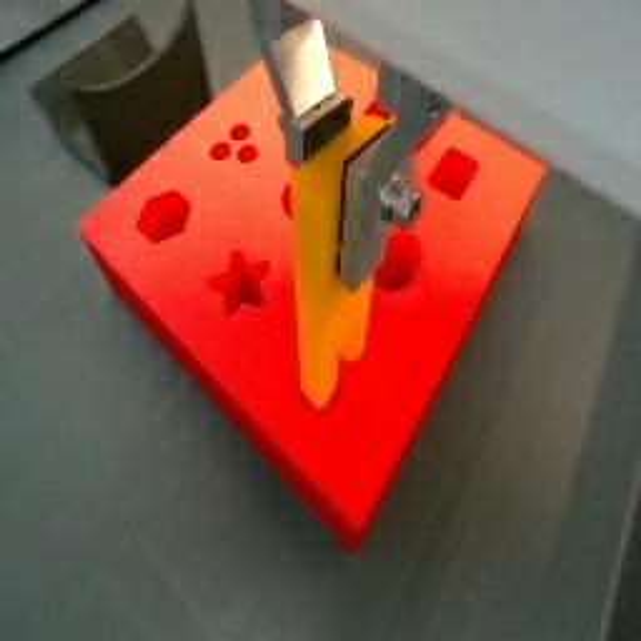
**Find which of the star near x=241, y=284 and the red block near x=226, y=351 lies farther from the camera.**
the star

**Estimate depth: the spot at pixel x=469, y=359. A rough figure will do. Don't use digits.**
two hundred sixty-one millimetres

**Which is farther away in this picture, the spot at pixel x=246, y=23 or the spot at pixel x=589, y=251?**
the spot at pixel x=246, y=23

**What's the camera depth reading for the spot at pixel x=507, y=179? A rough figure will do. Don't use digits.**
two hundred sixty-three millimetres

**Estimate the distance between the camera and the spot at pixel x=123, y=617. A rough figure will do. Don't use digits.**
two hundred two millimetres

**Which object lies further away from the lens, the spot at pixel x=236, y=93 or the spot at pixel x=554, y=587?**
the spot at pixel x=236, y=93

